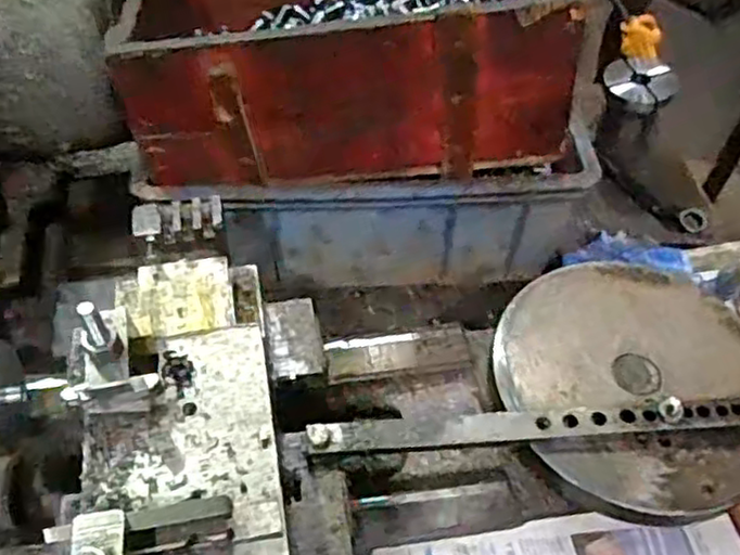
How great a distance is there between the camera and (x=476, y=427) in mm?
500

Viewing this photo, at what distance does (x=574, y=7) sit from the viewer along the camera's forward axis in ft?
1.762

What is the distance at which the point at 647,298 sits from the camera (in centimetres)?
58.1

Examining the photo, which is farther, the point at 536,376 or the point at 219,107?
the point at 219,107

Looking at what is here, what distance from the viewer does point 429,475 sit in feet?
1.720

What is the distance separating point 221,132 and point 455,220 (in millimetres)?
237

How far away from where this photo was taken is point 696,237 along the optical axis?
0.796m

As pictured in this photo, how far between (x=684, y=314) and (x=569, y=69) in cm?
20.0

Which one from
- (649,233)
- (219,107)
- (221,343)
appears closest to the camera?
(221,343)

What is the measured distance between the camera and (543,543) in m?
0.569

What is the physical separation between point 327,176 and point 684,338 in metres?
0.313

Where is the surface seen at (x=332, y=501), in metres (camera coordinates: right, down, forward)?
(-0.025, 0.143, 0.481)

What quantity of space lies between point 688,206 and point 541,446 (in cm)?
41.4

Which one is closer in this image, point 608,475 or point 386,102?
point 608,475

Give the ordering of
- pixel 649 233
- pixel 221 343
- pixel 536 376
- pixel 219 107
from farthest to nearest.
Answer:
pixel 649 233
pixel 219 107
pixel 536 376
pixel 221 343

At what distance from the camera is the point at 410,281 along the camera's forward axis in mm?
751

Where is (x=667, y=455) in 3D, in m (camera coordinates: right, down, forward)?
(0.191, 0.116, 0.510)

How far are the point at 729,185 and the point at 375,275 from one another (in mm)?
1245

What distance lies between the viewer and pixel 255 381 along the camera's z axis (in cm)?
46.3

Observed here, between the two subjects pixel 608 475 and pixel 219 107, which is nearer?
pixel 608 475

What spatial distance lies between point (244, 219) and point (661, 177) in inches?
17.59

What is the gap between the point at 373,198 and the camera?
686 millimetres

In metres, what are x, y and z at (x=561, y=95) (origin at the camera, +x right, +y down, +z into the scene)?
(0.149, -0.143, 0.607)
